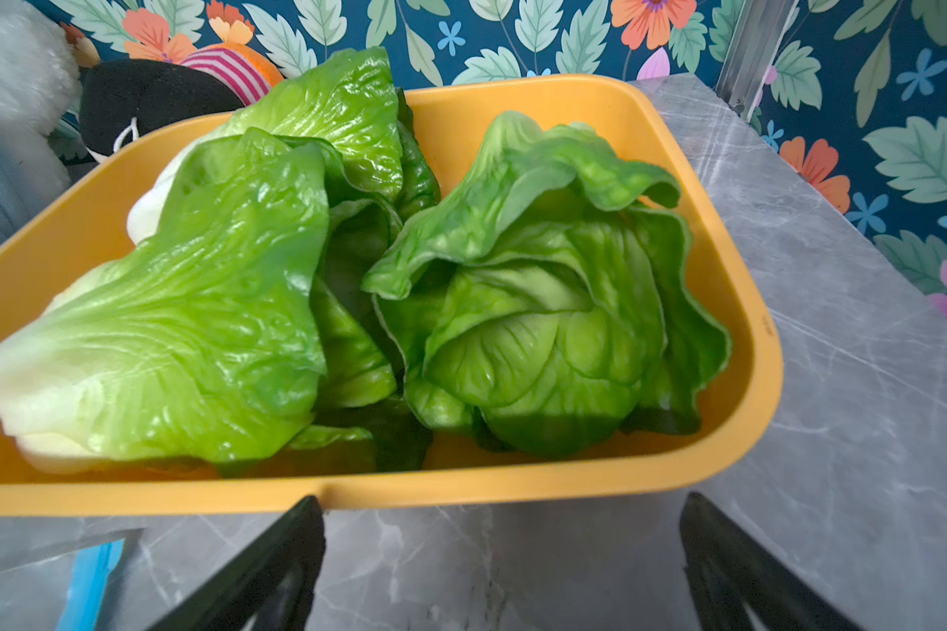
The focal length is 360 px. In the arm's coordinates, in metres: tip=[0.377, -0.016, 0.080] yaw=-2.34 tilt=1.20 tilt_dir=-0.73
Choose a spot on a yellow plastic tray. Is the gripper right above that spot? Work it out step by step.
Yellow plastic tray: at (76, 235)
Going straight down, the gripper lands at: (511, 563)
Error right in the image ≈ -0.238 m
Error up in the image ≈ 0.137 m
Image right, in the arm's axes = (cos(yaw), sin(yaw)) = (cos(-2.34), sin(-2.34)) = (-0.696, -0.718)
Image up, in the arm's axes = (-sin(yaw), cos(yaw)) = (0.718, -0.696)
Move = error right × image right + error up × image up = -0.238 × (-0.696, -0.718) + 0.137 × (0.718, -0.696) = (0.264, 0.076) m
Goal = tip + move = (0.377, -0.016) + (0.264, 0.076) = (0.641, 0.060) m
Length of the move = √(0.264² + 0.076²) = 0.275 m
Lined up (within 0.02 m)? 0.275 ≥ 0.02, so no
